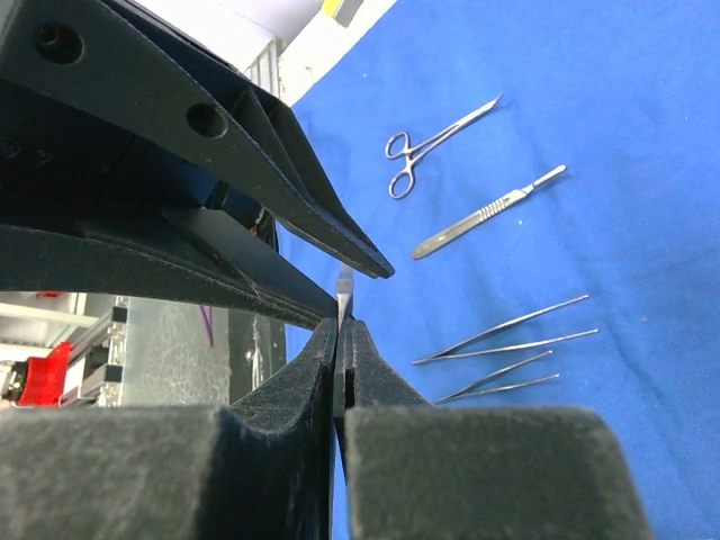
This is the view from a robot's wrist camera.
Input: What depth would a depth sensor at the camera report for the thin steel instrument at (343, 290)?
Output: 16.4 cm.
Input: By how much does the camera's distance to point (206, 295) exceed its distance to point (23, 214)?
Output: 3.2 cm.
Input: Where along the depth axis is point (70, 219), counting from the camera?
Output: 11.0 cm.
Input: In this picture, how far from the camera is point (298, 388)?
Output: 8.6 cm.
